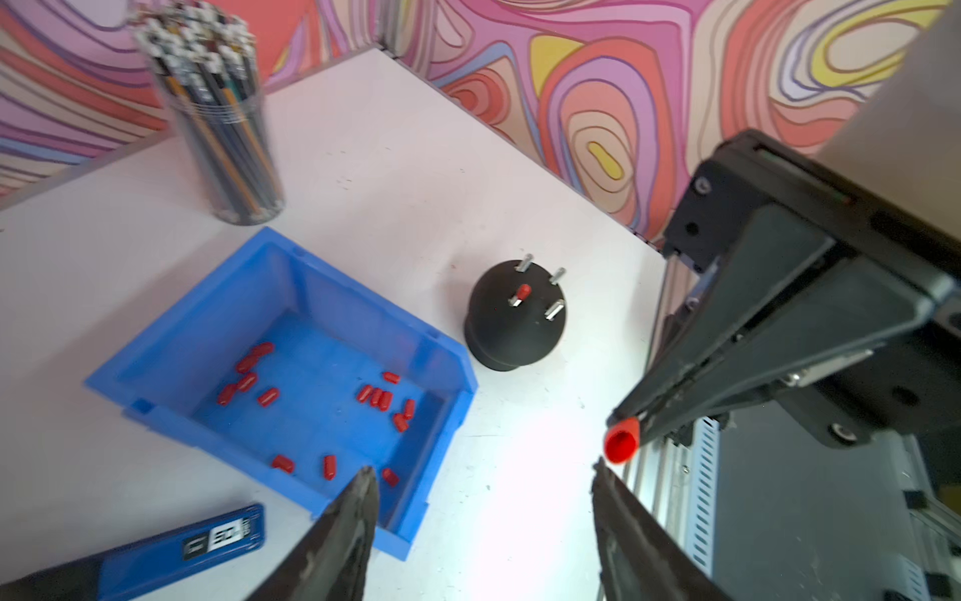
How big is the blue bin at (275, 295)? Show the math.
Physical size ≈ 24.2 cm
Edges: (171, 308), (445, 452)
Size in pixels = √((445 − 171)² + (452 − 308)²) = 310 px
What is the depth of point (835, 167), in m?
0.109
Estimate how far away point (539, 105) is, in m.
0.664
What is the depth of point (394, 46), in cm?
72.4
